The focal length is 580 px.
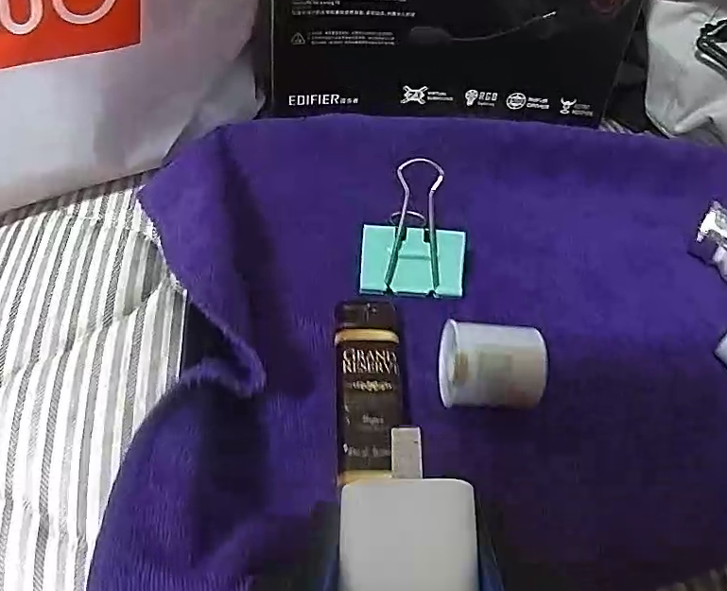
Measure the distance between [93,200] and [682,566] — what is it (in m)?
0.31

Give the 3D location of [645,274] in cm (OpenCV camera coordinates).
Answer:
(13.4, -1.3, 25.6)

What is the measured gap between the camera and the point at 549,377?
21.1 cm

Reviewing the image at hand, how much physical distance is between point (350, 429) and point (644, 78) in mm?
346

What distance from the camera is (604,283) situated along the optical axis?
249mm

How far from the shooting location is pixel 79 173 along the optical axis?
255mm

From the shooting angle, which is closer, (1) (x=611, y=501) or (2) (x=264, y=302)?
(1) (x=611, y=501)

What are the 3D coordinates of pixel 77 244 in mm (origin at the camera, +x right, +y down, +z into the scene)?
(-137, -28, 256)

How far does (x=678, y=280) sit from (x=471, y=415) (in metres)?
0.14

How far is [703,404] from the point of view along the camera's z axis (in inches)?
8.12

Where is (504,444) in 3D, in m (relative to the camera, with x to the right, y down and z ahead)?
(0.048, 0.051, 0.191)

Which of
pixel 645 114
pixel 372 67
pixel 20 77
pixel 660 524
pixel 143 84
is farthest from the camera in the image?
pixel 645 114

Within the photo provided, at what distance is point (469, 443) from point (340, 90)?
0.21 metres

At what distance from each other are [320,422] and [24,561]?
0.12m

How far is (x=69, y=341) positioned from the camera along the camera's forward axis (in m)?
0.22

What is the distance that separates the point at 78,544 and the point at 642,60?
418mm

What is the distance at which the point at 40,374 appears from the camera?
0.21 meters

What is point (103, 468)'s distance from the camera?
0.18 metres

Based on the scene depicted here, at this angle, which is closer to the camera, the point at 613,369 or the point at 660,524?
the point at 660,524

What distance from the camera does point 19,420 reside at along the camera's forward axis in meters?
0.19

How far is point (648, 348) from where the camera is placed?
0.23 meters

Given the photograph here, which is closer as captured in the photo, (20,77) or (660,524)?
(660,524)

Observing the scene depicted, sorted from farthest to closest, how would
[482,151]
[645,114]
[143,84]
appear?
1. [645,114]
2. [482,151]
3. [143,84]
